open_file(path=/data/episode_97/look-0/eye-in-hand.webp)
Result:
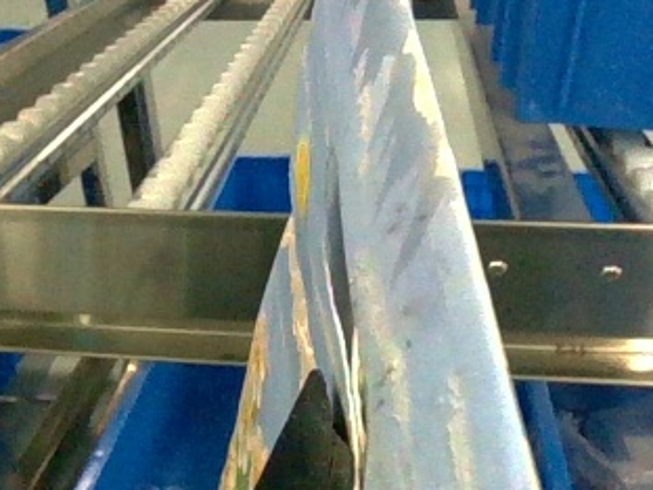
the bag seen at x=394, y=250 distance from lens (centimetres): 8.4
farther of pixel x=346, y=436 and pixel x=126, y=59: pixel x=126, y=59
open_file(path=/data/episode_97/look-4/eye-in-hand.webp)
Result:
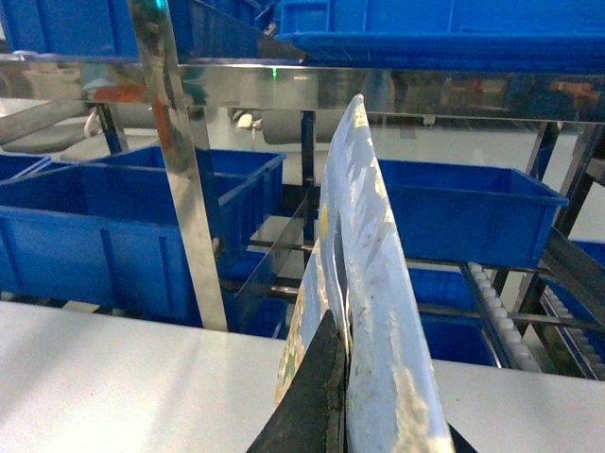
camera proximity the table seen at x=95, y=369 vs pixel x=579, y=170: table seen at x=95, y=369
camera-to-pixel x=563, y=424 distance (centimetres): 41.6
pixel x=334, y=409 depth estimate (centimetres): 6.8
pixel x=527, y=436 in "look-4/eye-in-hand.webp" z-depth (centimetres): 40.5
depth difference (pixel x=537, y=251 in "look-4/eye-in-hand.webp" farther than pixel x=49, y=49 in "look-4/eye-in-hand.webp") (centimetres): 17.7
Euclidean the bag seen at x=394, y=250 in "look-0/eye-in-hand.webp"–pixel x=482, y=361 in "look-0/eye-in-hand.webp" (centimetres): 1.6
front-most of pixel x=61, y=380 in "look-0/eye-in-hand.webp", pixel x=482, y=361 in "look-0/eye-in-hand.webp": pixel x=482, y=361 in "look-0/eye-in-hand.webp"
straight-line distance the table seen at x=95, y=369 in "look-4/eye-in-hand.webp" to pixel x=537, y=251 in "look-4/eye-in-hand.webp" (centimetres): 86.3
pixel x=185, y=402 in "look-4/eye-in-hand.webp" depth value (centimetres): 44.1
